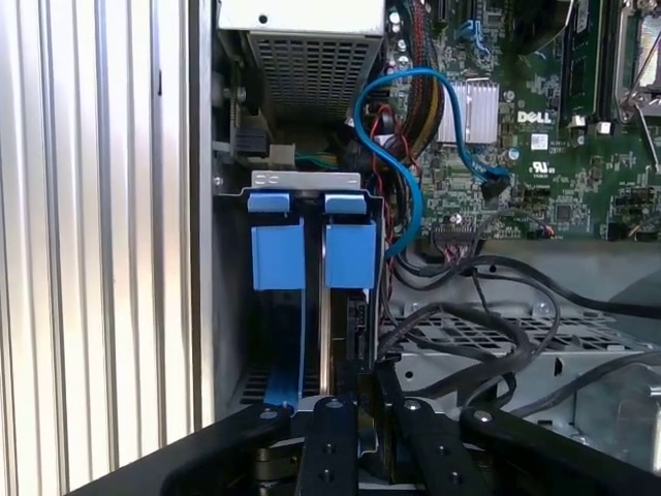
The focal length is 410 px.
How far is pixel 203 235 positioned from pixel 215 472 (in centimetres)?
8.7

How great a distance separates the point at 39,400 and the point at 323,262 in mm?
280

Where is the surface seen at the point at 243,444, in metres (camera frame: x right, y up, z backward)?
(-0.020, -0.044, -0.092)

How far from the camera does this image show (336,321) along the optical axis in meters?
0.176

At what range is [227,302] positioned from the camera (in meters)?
0.189

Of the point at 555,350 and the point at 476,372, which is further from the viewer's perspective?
the point at 555,350

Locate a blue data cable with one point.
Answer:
[408,176]

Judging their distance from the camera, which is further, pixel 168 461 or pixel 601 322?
pixel 601 322

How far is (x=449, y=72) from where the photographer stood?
297mm

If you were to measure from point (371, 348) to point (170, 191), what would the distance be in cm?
20.8

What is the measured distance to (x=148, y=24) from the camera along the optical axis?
299 mm

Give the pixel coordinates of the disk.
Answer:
(326,333)

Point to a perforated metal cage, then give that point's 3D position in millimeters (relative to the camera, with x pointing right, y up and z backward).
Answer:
[465, 336], at (91, -56, -274)

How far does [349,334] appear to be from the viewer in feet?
0.577

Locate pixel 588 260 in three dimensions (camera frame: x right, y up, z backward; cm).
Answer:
(21.2, -0.6, -33.2)

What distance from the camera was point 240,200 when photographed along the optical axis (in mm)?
170

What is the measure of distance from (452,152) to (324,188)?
0.173 m

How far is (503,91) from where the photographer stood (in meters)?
0.301

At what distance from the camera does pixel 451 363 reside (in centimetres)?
22.3

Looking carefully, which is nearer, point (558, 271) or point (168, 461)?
point (168, 461)
